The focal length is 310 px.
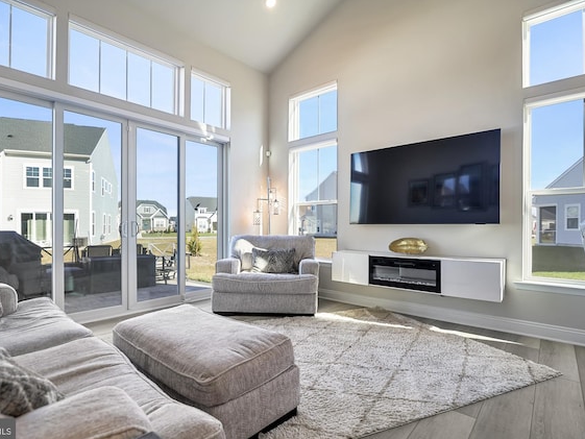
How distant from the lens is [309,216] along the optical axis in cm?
481

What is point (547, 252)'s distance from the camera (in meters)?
3.05

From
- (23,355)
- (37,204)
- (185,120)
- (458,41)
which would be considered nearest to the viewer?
(23,355)

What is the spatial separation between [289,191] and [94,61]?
2933 mm

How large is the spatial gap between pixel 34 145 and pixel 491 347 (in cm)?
449

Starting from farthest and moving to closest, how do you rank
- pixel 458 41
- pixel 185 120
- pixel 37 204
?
pixel 185 120 > pixel 458 41 > pixel 37 204

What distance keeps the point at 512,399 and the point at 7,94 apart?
14.8 feet

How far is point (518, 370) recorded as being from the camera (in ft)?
7.43

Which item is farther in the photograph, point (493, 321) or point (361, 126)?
point (361, 126)

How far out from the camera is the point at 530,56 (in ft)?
10.3

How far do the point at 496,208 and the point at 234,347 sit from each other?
2.87m

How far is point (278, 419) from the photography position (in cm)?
157

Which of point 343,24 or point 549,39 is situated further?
point 343,24

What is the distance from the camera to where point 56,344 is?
4.93ft

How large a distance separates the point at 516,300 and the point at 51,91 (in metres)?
4.85

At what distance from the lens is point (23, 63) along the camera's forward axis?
9.11 ft

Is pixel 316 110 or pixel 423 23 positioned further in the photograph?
pixel 316 110

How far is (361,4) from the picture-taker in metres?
4.15

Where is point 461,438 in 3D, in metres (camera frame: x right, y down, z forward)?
(0.81, 1.06, 1.56)

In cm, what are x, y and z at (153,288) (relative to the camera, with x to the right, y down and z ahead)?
(-173, 86, 382)

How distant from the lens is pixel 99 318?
3.24 meters

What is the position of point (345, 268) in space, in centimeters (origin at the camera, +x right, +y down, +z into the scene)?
(64, 60, 387)

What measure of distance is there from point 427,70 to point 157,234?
12.2 ft
